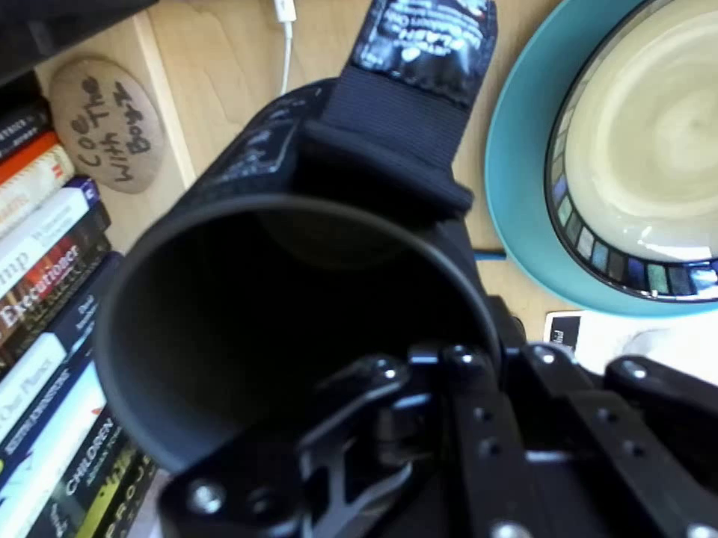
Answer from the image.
1. Say whether the spot at pixel column 154, row 479 sits closer to the lens than the spot at pixel column 507, row 122 does. Write 1 for yes and 0 for no.
0
2. I'd like the distance from the camera to the spot at pixel column 275, row 66. A rough figure will do.
347 mm
3. Judge whether the spot at pixel column 663, row 468 lies more than 200 mm away from the camera. Write 1 for yes and 0 for no.
0
4. how far between the spot at pixel column 507, row 122 and the spot at pixel column 154, row 479
A rough figure will do.
376 mm
5. How far apart, point to point, are the spot at pixel column 132, row 226 and the spot at pixel column 51, row 312? A rough figure will do.
89 mm
6. distance the spot at pixel column 696, row 63 and the spot at pixel column 663, row 468
A rough figure will do.
318 mm
7. Determine whether the spot at pixel column 696, row 63 is positioned farther from the camera than the spot at pixel column 132, row 226. Write 1 for yes and 0 for no.
0
